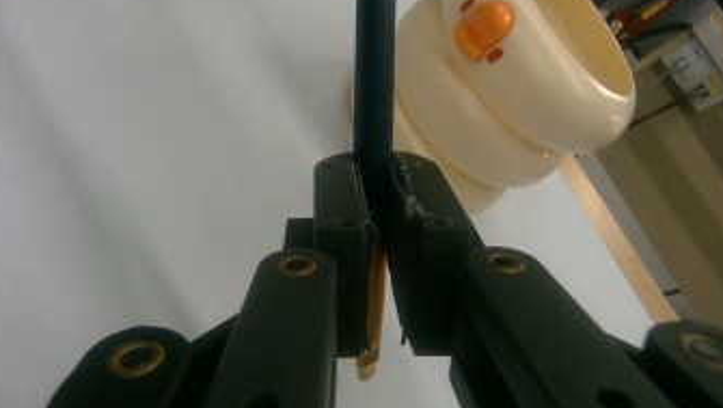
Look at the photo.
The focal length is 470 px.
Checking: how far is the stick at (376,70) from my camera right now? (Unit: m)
approximately 0.108 meters
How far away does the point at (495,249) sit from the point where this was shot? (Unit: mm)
approximately 81 millimeters
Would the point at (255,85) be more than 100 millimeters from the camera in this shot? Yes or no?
yes
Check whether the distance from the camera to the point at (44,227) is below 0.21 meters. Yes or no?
yes
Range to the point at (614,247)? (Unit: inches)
approximately 16.3 inches
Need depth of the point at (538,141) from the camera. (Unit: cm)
approximately 18.9 centimeters
